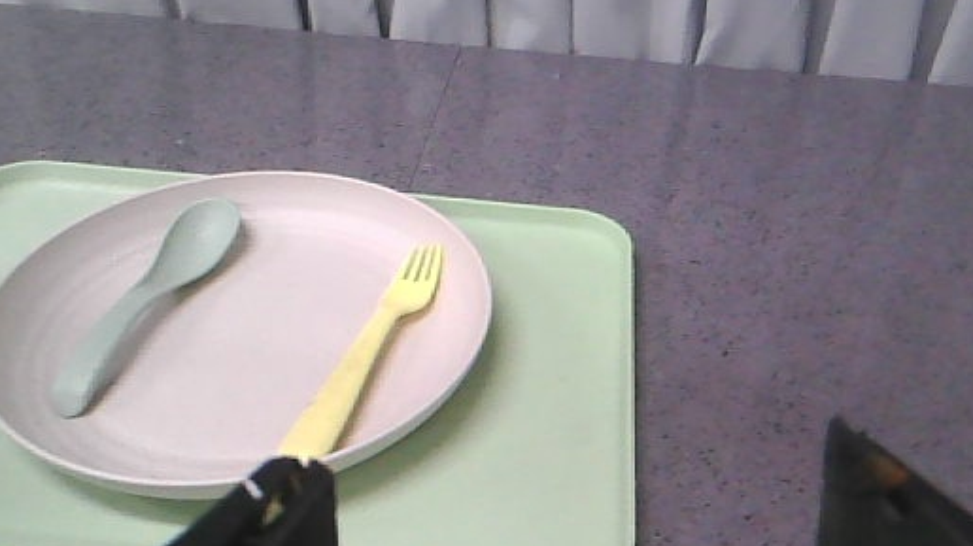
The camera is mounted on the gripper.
Operator: How far to the side of the end effector does the pale grey-green spoon located at (201, 237) lie in cm? Roughly is fine.
Robot: 19 left
Operator: How far is the light green tray located at (497, 509) laterally from where the fingertips are in cm? Roughly is fine.
Robot: 3 left
Operator: From the wrist camera view, is the yellow fork located at (314, 435) on the gripper's left side?
Robot: Yes
Operator: What's the approach distance from the fingertips to the pale grey-green spoon located at (201, 237) in cm? Roughly is fine. Digits only.
Robot: 36
Operator: How far forward must the end effector still travel before its fingertips come level with the light green tray located at (497, 509) in cm? Roughly is fine. Digits only.
Robot: 22
Operator: Along the approach direction, how far is the yellow fork located at (314, 435) past the fingertips in cm? Roughly is fine. Digits only.
Robot: 24
